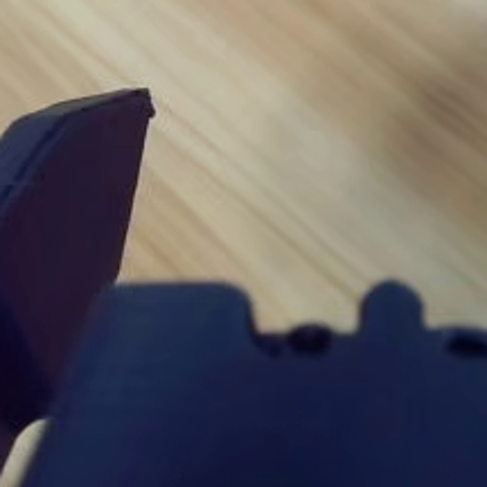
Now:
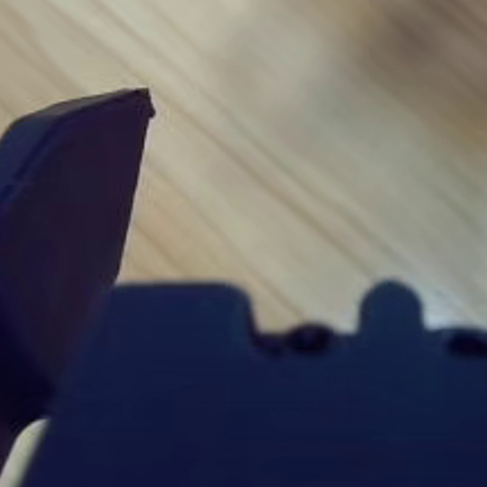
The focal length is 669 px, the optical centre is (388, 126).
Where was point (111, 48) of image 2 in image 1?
[198, 161]
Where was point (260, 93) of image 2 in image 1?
[312, 193]
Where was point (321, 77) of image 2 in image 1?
[360, 180]
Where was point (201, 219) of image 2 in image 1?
[263, 296]
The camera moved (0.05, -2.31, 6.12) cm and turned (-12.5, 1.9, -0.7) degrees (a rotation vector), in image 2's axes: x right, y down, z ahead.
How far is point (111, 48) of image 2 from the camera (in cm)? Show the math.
Same point in image 1: (198, 161)
Lens distortion: small
With the camera's turn undone = (198, 161) rotated by (12.5, -1.9, 0.7) degrees = (172, 11)
Shift in x = 172 − 111 = 61 px
Pixels from centre = 172 − 388 = -216 px
Depth = (focal length × move right − pixels from centre × move ahead) / shift = (669 × 0.05 − (-216) × 6.12) / 61 = (33.45 − (-1321.92)) / 61 = 1355.37 / 61 = 22.2 cm
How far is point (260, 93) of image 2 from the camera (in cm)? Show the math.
Same point in image 1: (312, 193)
Lens distortion: small
With the camera's turn undone = (312, 193) rotated by (12.5, -1.9, 0.7) degrees = (289, 45)
Shift in y = 45 − 93 = -48 px
Pixels from centre = 45 − 126 = -81 px
Depth = (focal length × move down − pixels from centre × move ahead) / shift = (669 × (-2.31) − (-81) × 6.12) / (-48) = (-1545.39 − (-495.72)) / (-48) = -1049.67 / (-48) = 21.9 cm
